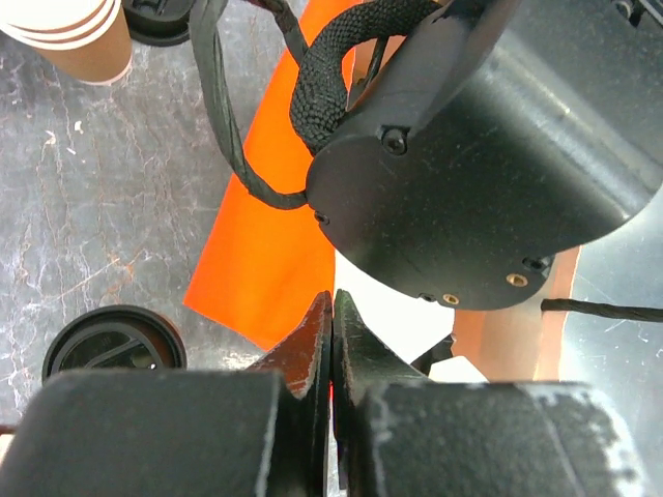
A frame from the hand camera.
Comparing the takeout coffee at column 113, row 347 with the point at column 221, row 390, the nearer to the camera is the point at column 221, row 390.
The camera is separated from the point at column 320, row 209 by 10.7 centimetres.
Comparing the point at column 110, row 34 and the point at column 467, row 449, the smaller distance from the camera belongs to the point at column 467, row 449.
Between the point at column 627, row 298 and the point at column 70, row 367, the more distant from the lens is the point at column 627, row 298.
